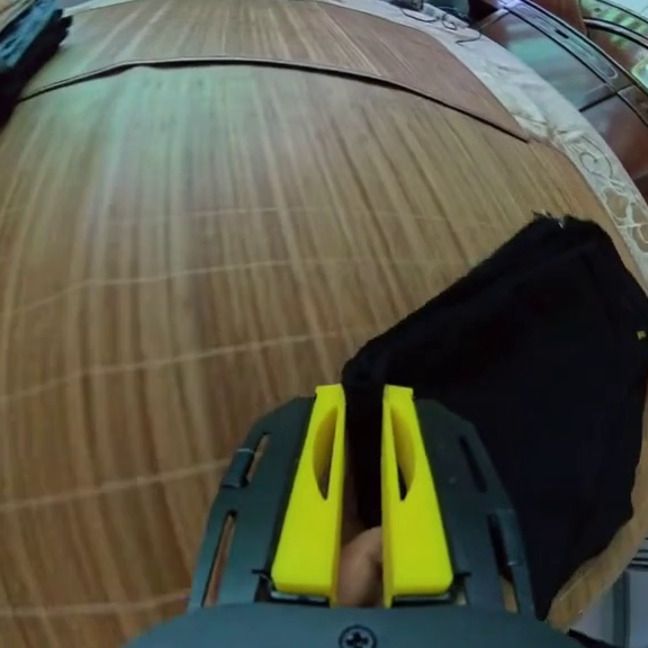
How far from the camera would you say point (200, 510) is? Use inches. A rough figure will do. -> 6 in.
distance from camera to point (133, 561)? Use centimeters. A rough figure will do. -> 13 cm.
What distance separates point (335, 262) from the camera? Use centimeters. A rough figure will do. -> 26 cm.
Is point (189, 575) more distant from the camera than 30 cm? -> No.
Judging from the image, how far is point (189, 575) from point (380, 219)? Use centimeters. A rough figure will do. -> 32 cm.
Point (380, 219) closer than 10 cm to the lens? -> No.
